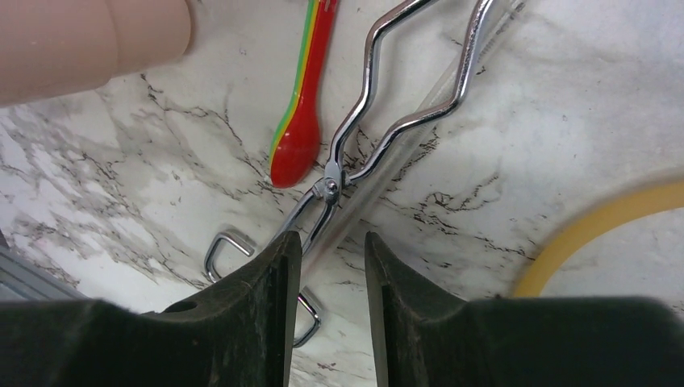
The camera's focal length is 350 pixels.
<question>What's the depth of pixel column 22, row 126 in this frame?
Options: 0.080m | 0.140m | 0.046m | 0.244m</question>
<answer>0.244m</answer>
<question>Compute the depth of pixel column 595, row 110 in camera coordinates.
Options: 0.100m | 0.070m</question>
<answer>0.100m</answer>
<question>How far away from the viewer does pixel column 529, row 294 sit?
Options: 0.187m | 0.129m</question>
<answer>0.129m</answer>
